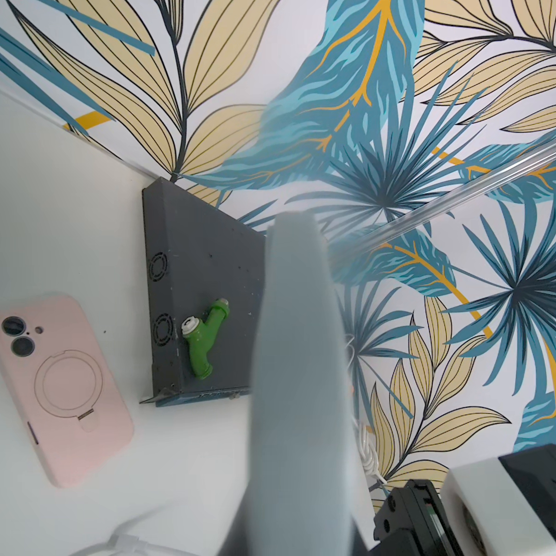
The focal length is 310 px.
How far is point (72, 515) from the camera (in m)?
0.257
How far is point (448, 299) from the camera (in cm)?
77.8
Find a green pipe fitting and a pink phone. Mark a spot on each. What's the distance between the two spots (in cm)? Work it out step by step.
Green pipe fitting: pixel (200, 332), depth ≈ 36.6 cm
Pink phone: pixel (40, 337), depth ≈ 27.6 cm
Gap in the image plane ≈ 11.8 cm
Depth gap = 36.6 - 27.6 = 9.0 cm
Straight-line distance = sqrt(gap in the image plane^2 + depth gap^2) = sqrt(11.8^2 + 9.0^2) = 14.8 cm
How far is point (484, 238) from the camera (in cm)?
76.6
